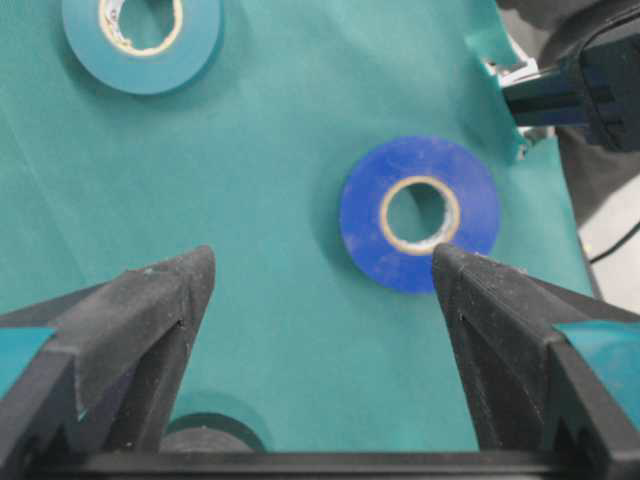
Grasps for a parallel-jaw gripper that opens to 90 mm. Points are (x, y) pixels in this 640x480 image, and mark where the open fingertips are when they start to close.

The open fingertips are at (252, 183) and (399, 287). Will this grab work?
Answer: No

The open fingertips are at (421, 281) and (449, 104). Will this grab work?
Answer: No

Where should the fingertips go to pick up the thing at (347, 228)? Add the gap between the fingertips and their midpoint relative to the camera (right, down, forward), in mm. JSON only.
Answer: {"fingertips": [[326, 204], [505, 225]], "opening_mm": 89, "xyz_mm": [49, -12, 315]}

